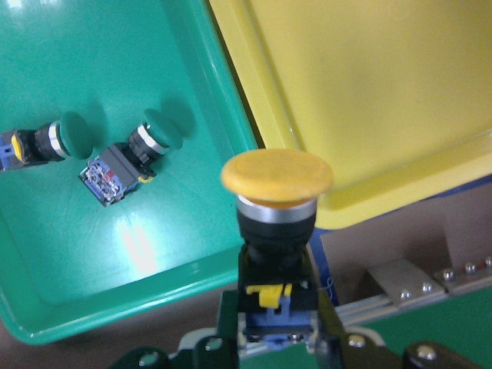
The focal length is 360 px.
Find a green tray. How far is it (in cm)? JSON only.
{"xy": [84, 265], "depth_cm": 31.5}
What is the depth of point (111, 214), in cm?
30.8
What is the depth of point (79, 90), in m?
0.29
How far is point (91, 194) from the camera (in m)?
0.31
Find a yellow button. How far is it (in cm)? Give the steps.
Location: (274, 177)
Edges: (221, 177), (332, 177)
Span in the image = 332 − 221 = 111 px
Actual span ≈ 3.9 cm
Depth = focal length × actual span / span in the image = 360 × 3.9 / 111 = 12.6 cm
